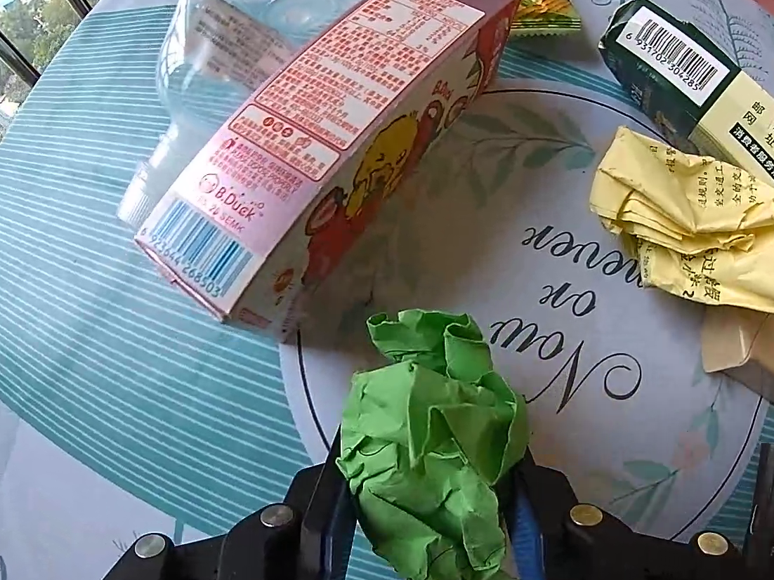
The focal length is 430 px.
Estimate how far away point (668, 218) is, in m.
0.112
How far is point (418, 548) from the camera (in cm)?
8.4
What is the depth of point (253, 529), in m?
0.070
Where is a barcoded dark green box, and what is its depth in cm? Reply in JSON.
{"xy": [705, 87], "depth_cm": 10.7}
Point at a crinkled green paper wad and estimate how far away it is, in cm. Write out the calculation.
Position in the image: (438, 466)
Endpoints: (339, 470), (498, 485)
Apparent span = √((498 − 339)² + (485 − 470)²) = 160 px
True span ≈ 3.5 cm
Distance from the camera = focal length × true span ÷ apparent span = 430 × 3.5 ÷ 160 = 9.4 cm
